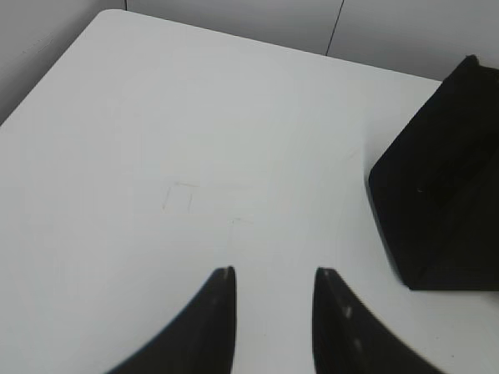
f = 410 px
Input: Q: how far are the fingertips from the black fabric @ 446,184, in centimeters? Leave out the unit.
Output: 31.0
